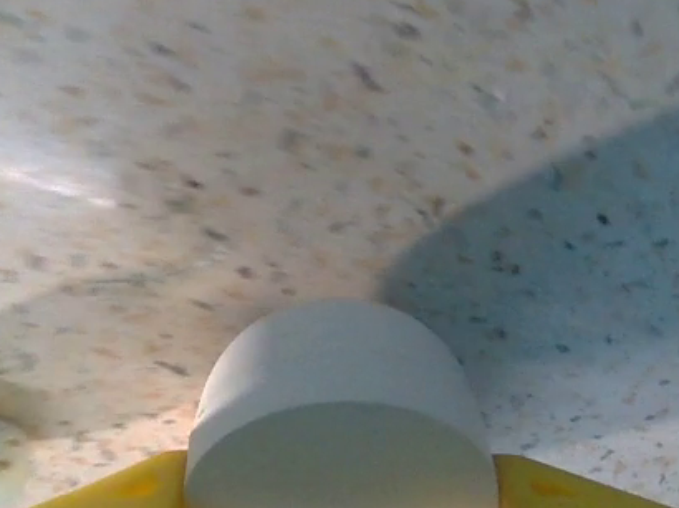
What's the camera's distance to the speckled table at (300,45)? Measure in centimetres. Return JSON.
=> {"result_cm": 7.8}
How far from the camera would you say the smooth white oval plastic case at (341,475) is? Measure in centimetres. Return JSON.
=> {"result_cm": 7.7}
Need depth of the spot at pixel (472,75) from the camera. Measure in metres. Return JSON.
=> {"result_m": 0.081}
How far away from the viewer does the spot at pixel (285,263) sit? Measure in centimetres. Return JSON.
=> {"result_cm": 9.5}
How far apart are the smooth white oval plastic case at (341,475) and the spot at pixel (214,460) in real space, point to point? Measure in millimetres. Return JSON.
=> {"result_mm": 15}
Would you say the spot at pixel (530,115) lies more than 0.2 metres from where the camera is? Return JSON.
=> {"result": false}
